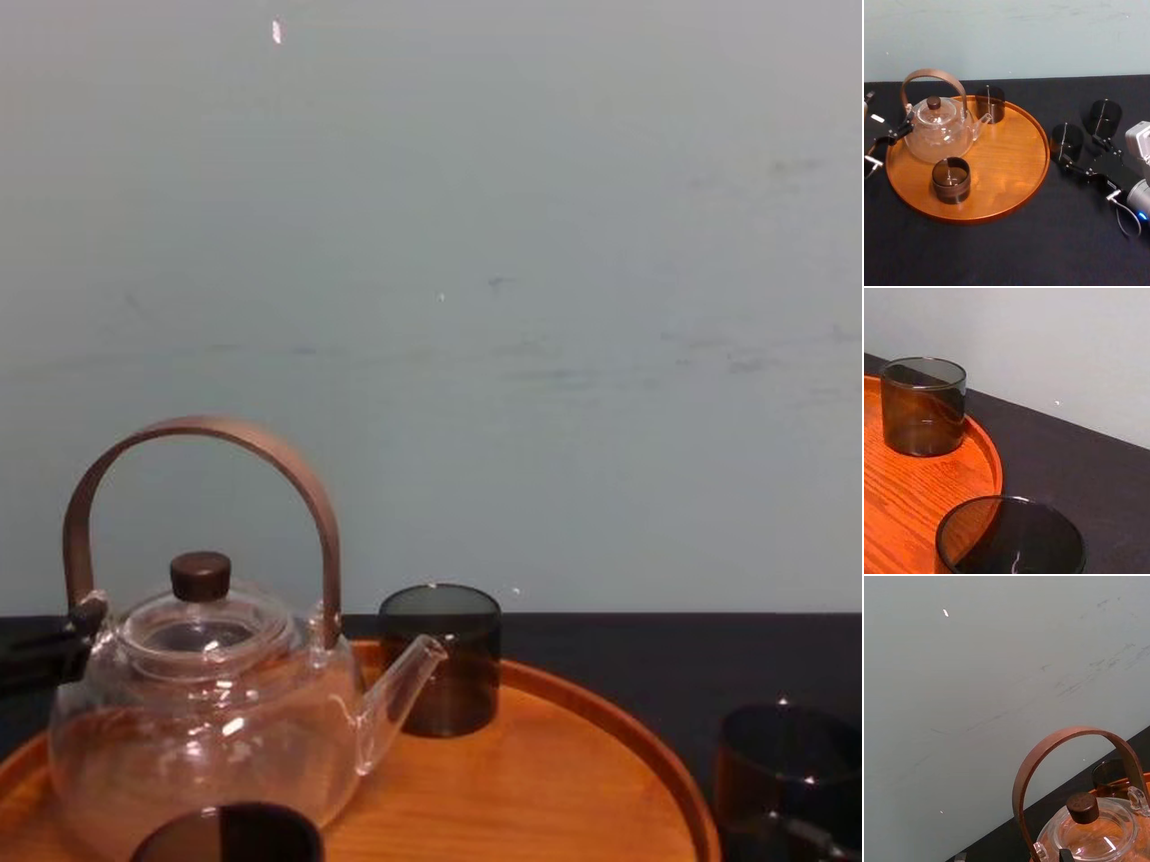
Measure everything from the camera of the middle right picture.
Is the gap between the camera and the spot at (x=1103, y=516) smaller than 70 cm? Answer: yes
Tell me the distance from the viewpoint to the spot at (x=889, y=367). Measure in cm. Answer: It's about 35.4 cm away.
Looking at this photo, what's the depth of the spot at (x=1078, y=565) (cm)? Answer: Maybe 17.9 cm.
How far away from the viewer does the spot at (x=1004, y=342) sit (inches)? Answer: The camera is 18.5 in from the spot at (x=1004, y=342).
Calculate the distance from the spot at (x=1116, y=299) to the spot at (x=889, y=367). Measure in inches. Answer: My estimate is 8.0 in.
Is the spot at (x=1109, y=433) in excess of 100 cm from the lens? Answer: no
